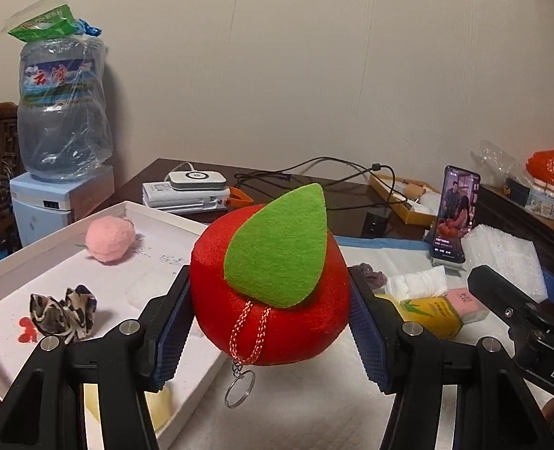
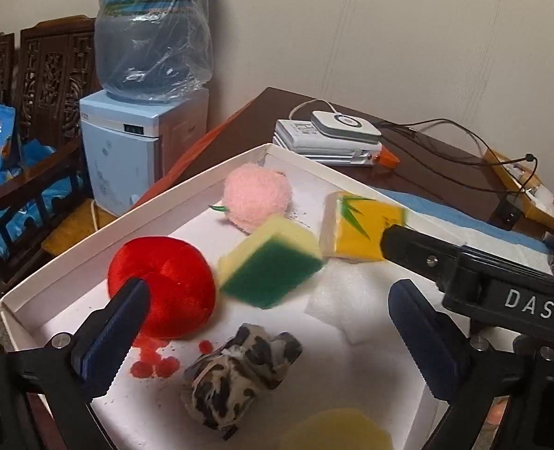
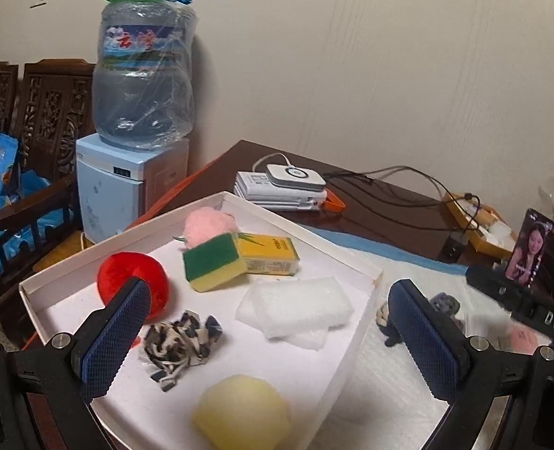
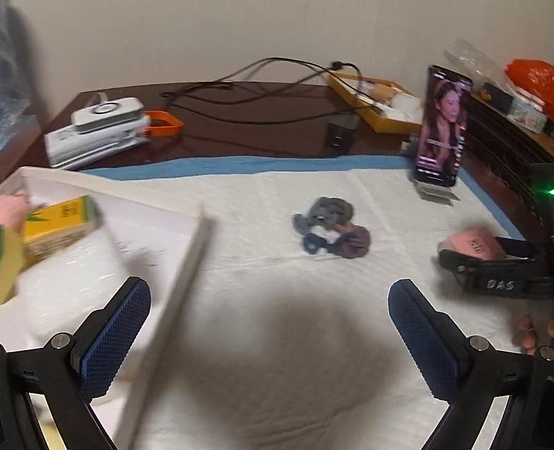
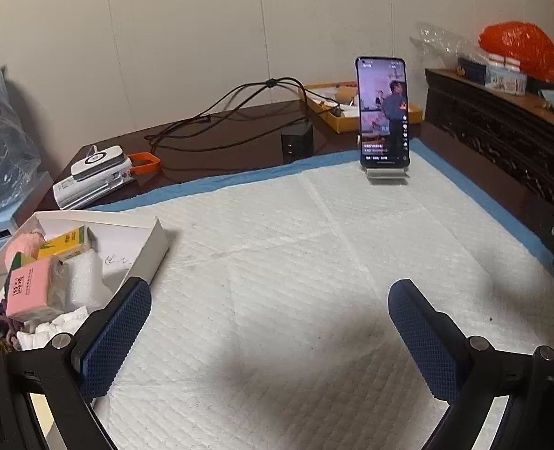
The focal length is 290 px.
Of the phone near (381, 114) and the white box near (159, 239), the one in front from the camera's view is the white box.
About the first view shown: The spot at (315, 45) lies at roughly 68 centimeters from the camera.
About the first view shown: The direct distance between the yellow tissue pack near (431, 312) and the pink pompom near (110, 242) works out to 38 centimeters.
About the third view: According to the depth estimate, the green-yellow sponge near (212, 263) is 28 centimeters from the camera.
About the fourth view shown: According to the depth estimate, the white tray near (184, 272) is 20 centimeters from the camera.
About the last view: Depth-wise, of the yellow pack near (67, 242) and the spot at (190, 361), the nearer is the spot at (190, 361).
